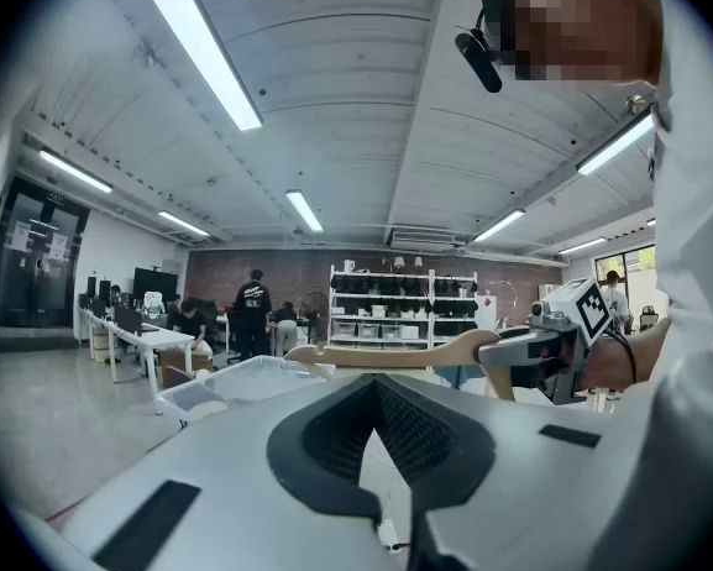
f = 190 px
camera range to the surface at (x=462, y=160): 1.68 m
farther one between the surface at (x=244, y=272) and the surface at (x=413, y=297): The surface at (x=244, y=272)
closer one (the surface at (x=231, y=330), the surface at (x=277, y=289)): The surface at (x=231, y=330)
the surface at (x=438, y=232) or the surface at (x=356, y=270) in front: The surface at (x=438, y=232)
